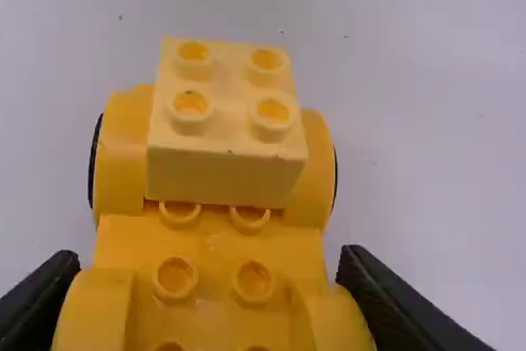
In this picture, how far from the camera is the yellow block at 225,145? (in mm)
Approximately 84 millimeters.
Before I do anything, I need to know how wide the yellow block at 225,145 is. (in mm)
Approximately 32 millimeters.
